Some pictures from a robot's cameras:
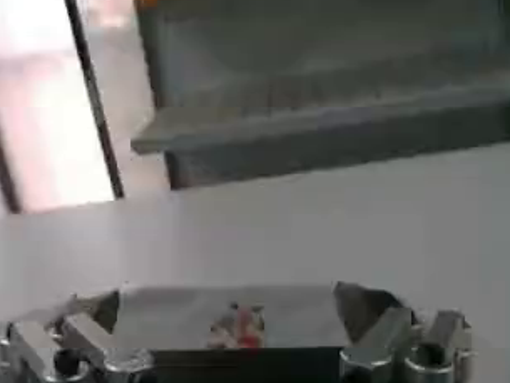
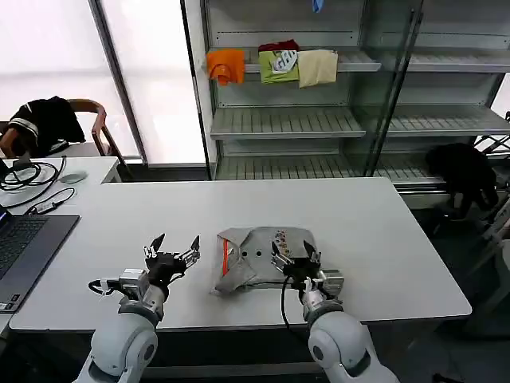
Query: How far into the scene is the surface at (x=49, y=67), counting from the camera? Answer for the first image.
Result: It's roughly 1.78 metres from the lens.
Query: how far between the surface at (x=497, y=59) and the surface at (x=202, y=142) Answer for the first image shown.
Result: It comes to 0.70 metres.
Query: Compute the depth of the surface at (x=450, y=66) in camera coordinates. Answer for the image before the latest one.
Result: About 1.29 metres.
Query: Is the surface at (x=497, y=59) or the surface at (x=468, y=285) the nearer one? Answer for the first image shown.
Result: The surface at (x=468, y=285), by the look of it.
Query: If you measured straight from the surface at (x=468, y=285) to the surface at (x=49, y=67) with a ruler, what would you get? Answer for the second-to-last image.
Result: They're about 1.70 metres apart.
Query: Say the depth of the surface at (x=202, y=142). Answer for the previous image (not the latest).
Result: It's about 1.17 metres away.
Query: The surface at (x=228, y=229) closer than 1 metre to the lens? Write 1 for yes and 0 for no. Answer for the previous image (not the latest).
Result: 1
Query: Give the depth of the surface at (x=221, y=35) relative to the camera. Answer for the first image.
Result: It's about 1.47 metres away.
